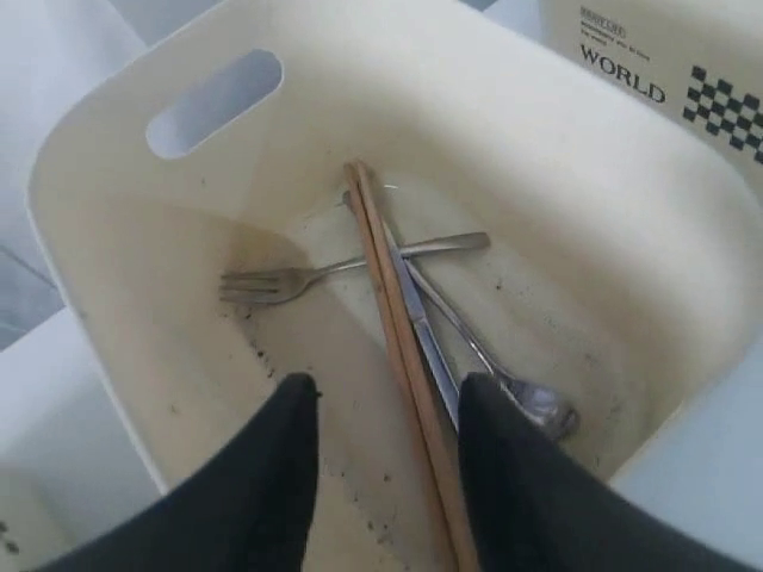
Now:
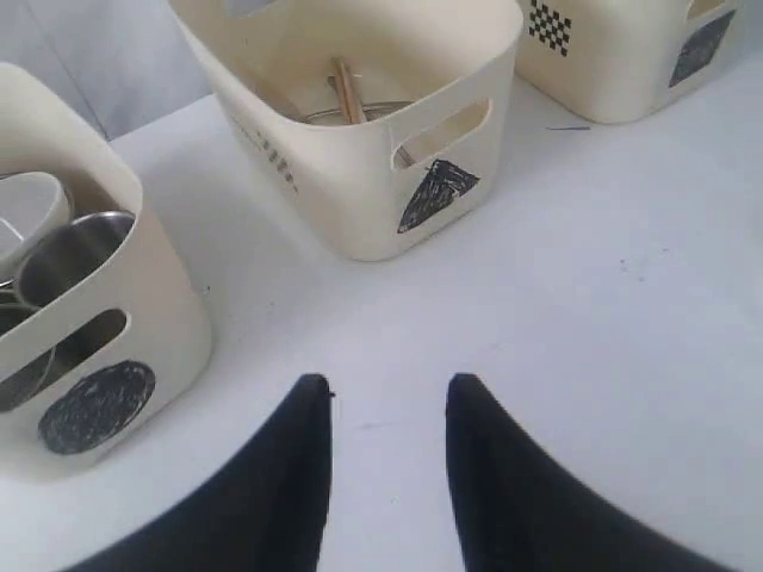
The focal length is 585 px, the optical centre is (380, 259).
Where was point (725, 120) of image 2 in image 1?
out of view
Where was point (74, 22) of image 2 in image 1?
out of view
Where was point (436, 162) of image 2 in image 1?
hidden
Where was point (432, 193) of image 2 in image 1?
hidden
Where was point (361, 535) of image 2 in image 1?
out of view
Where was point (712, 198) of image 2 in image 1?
out of view
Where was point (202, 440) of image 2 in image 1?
out of view
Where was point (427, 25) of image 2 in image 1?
[509, 147]
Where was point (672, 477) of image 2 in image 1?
out of view
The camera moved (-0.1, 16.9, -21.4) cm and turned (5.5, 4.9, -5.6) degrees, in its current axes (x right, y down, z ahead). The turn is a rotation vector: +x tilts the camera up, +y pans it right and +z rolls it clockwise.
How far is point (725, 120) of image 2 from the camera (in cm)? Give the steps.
Same point in image 1: out of view, so can't triangulate
Depth ≈ 50.9 cm
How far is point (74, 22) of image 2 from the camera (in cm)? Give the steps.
Same point in image 1: out of view, so can't triangulate
Depth ≈ 55.4 cm
